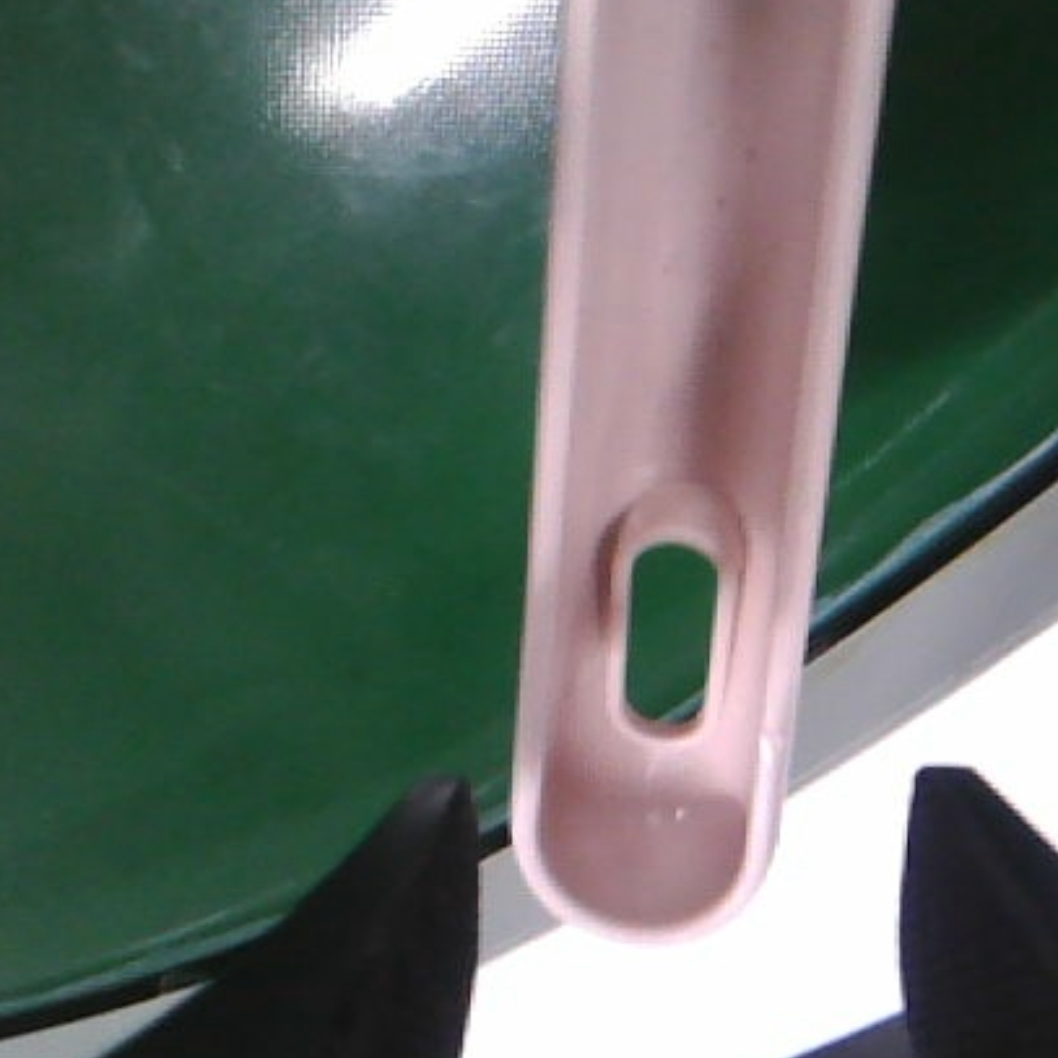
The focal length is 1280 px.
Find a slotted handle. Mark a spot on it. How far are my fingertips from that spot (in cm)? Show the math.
Where the fingertips would meet: pixel (695, 860), depth ≈ 12.0 cm
Slotted handle: pixel (721, 89), depth ≈ 12.2 cm
Ahead = object depth - fingertip depth = 12.2 - 12.0 = 0.2 cm
Right of the fingertips ≈ 0.2 cm
Down from the fingertips ≈ -7.3 cm
Distance = √(ahead² + right² + down²) = √(0.2² + 0.2² + (-7.3)²) = 7.3 cm
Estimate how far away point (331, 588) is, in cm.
25.8
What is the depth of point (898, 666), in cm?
21.8
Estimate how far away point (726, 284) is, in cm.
13.2
